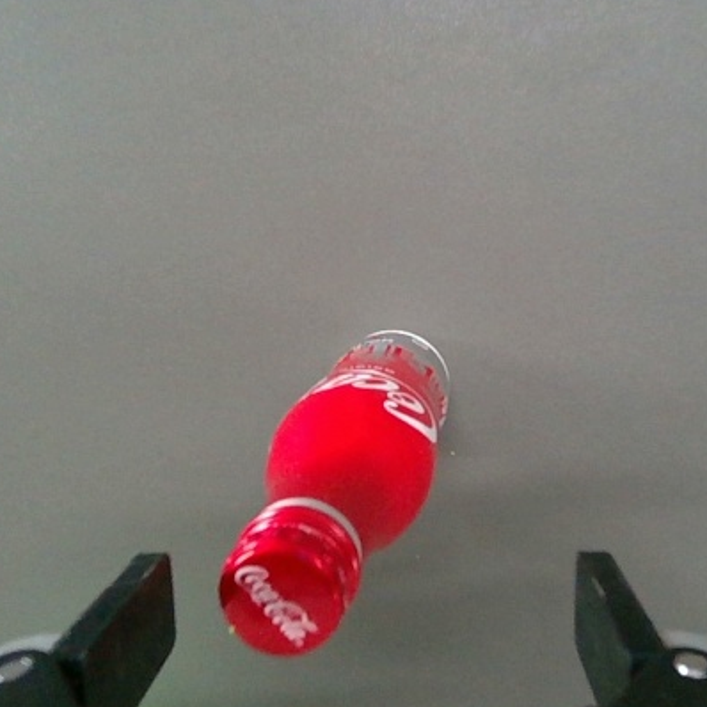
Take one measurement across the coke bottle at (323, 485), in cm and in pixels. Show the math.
True size ≈ 3.9 cm
Edges: (268, 458), (406, 527)
Size in pixels = √((406 - 268)² + (527 - 458)²) = 154 px
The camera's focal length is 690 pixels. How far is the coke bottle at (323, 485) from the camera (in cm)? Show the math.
Distance = focal length · true size / size in pixels = 690 · 3.9 / 154 = 17.5 cm
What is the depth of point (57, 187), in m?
0.320
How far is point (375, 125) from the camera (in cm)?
30.5
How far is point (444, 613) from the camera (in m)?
0.336
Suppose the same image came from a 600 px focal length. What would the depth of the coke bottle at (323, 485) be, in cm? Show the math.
Distance = focal length · true size / size in pixels = 600 · 3.9 / 154 = 15.2 cm
